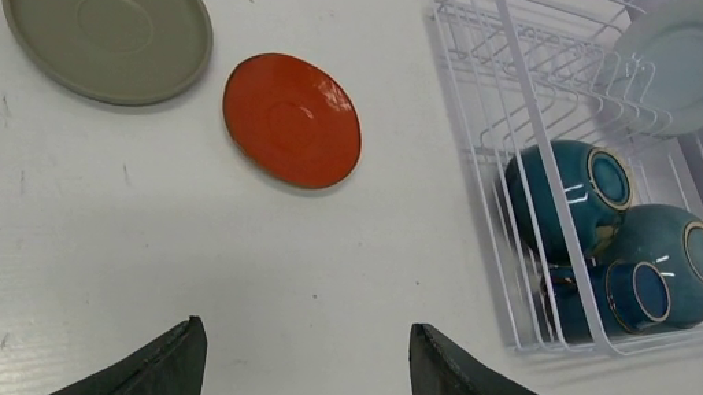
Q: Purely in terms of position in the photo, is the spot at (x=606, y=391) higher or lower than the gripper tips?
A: lower
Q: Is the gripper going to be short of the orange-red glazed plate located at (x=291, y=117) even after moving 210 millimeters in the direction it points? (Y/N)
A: Y
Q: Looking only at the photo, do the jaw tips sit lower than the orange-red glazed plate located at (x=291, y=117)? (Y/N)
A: Y
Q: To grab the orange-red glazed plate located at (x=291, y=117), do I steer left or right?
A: left
